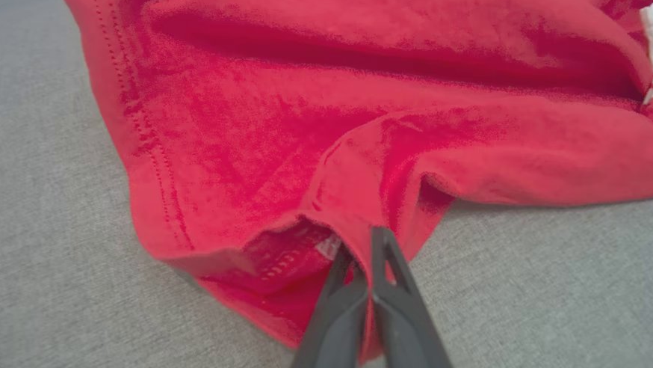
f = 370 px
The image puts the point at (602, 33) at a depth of 6.5 inches.
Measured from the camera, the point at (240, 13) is 6.2 inches away.
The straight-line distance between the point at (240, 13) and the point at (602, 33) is 6.7 inches.
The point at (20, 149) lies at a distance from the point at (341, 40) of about 6.2 inches.
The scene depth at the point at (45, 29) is 9.8 inches.
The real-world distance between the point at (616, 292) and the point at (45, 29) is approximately 13.8 inches.
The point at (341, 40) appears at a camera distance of 6.5 inches.
